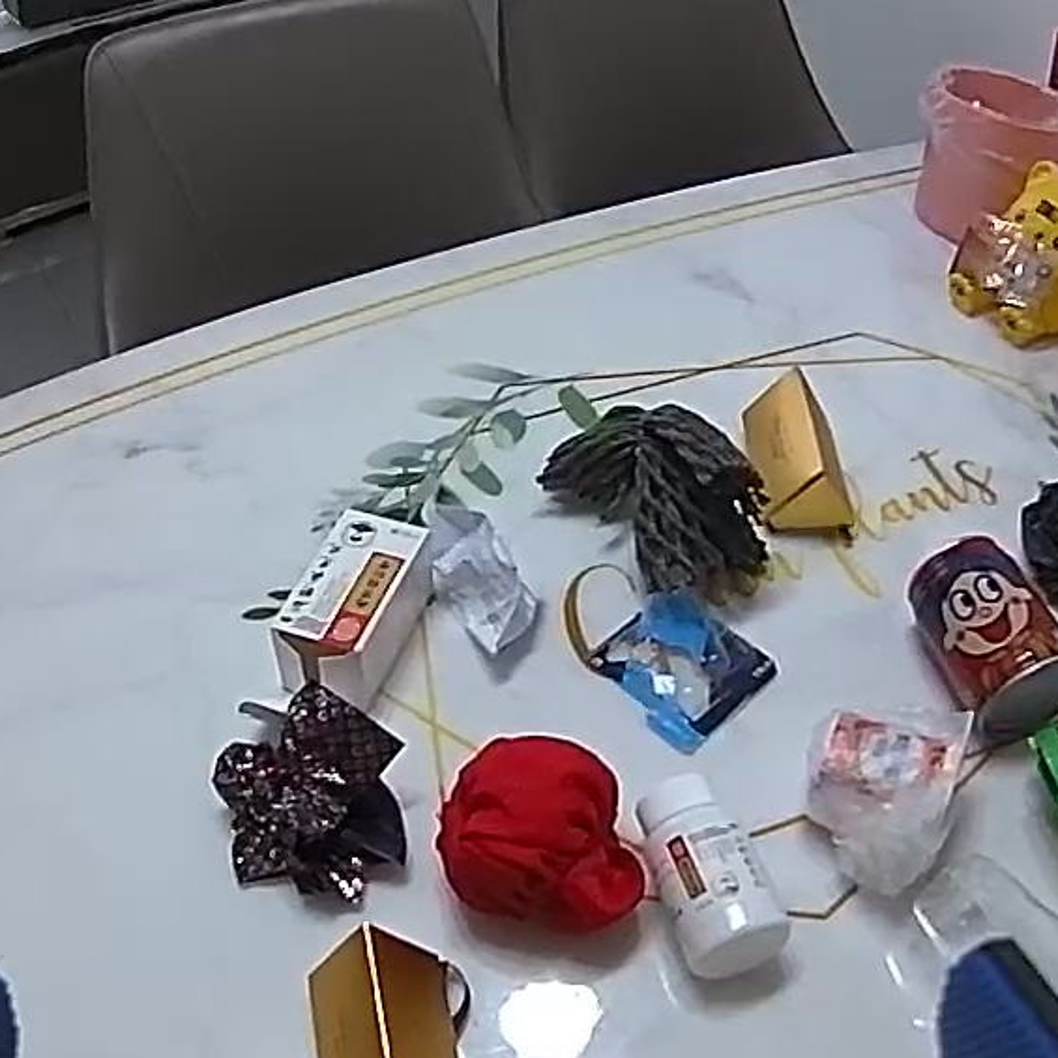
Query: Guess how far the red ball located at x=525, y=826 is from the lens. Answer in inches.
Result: 17.5 inches
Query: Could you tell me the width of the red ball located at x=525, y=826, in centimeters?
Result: 7.2 centimeters
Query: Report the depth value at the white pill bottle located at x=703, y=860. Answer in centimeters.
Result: 44.9 centimeters
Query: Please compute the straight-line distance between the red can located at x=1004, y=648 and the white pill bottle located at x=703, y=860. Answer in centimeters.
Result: 18.6 centimeters
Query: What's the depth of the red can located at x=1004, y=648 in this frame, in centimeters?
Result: 50.0 centimeters
